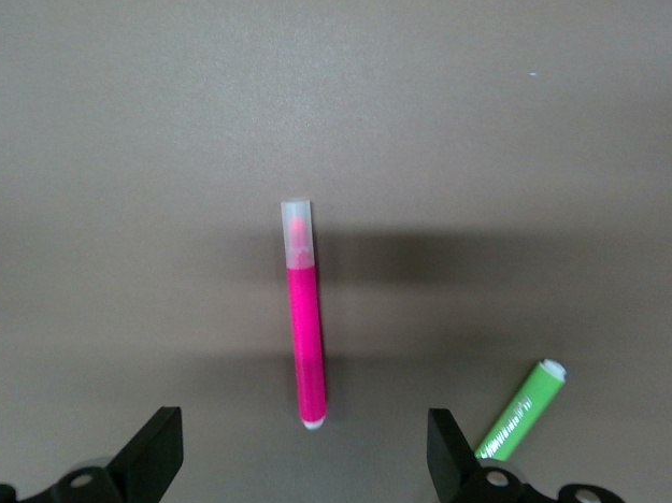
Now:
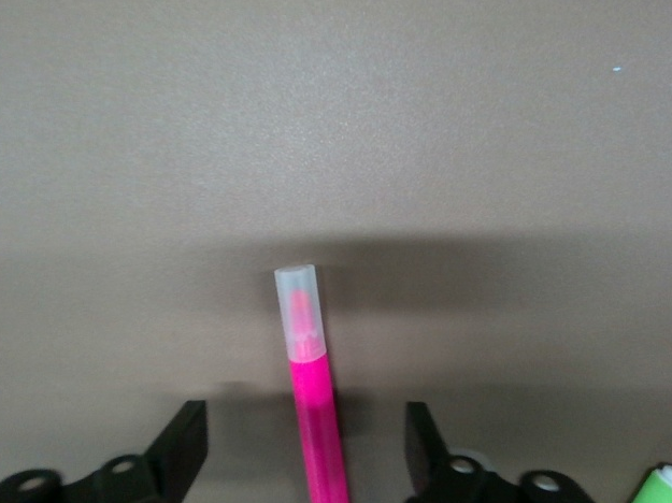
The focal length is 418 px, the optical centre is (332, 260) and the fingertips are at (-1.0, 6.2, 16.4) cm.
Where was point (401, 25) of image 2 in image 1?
[384, 29]
